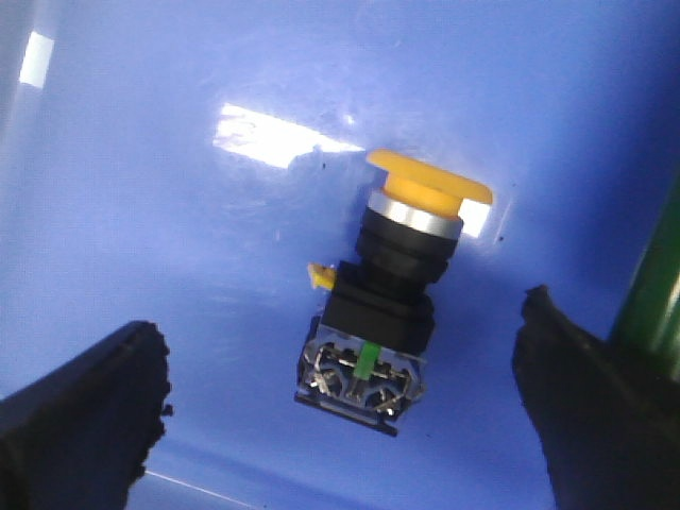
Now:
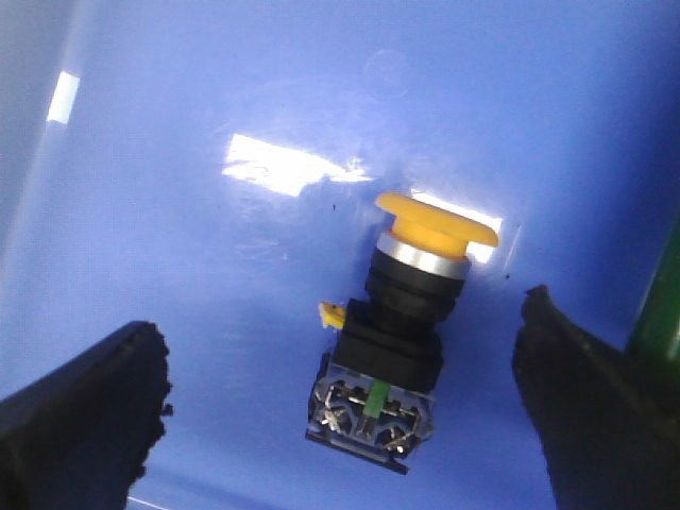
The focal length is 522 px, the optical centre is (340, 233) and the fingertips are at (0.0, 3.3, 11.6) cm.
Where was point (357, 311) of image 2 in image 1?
[348, 273]
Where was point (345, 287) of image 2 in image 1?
[336, 249]
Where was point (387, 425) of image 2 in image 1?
[377, 387]
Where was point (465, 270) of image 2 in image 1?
[458, 229]
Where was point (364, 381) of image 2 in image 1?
[355, 343]
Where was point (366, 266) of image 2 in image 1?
[356, 227]
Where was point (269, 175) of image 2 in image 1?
[256, 132]
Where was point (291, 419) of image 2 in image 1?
[280, 382]
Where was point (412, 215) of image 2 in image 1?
[405, 171]
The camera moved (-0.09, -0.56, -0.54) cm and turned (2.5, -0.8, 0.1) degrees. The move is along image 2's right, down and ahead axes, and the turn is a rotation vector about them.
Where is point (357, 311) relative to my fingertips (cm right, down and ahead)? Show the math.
In image 1: (348, 273)
Lens distortion: small
With the camera's turn undone = (348, 273) rotated by (-2.5, 0.8, -0.1) degrees = (355, 296)
Disparity in y = 296 - 311 = -15 px
Pixels from centre = 296 - 233 = 63 px
Depth = (focal length * move down - pixels from centre * move ahead) / disparity = (522 * (-0.56) - 63 * (-0.54)) / (-15) = (-292.32 - (-34.02)) / (-15) = -258.3 / (-15) = 17.2 cm
Right of the camera = (x - centre x) * depth / focal length = (357 - 340) * 17.2 / 522 = 0.6 cm
Down from the camera = (y - centre y) * depth / focal length = (311 - 233) * 17.2 / 522 = 2.6 cm
From the fingertips = (right, down, depth) - fingertips = (0.6, 2.6, 17.2) - (0.0, 3.3, 11.6) = (0.6, -0.7, 5.6) cm
Between the fingers? no
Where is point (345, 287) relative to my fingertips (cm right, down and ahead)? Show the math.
In image 1: (336, 249)
Lens distortion: small
With the camera's turn undone = (336, 249) rotated by (-2.5, 0.8, -0.1) degrees = (343, 272)
Disparity in y = 272 - 287 = -15 px
Pixels from centre = 272 - 233 = 39 px
Depth = (focal length * move down - pixels from centre * move ahead) / disparity = (522 * (-0.56) - 39 * (-0.54)) / (-15) = (-292.32 - (-21.06)) / (-15) = -271.26 / (-15) = 18.1 cm
Right of the camera = (x - centre x) * depth / focal length = (345 - 340) * 18.1 / 522 = 0.2 cm
Down from the camera = (y - centre y) * depth / focal length = (287 - 233) * 18.1 / 522 = 1.9 cm
From the fingertips = (right, down, depth) - fingertips = (0.2, 1.9, 18.1) - (0.0, 3.3, 11.6) = (0.2, -1.4, 6.5) cm
Between the fingers? no
